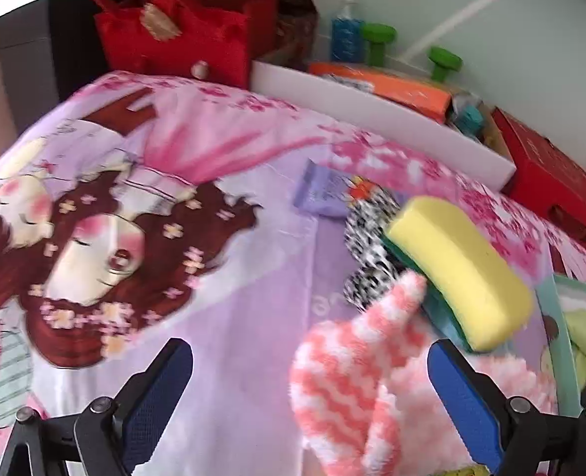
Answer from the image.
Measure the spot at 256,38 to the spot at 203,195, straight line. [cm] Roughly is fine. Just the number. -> 27
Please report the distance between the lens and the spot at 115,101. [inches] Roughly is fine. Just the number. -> 12
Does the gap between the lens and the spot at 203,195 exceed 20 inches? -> no
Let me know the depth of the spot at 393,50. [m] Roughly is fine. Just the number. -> 0.55
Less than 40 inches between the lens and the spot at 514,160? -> yes
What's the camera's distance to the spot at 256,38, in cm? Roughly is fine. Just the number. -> 36
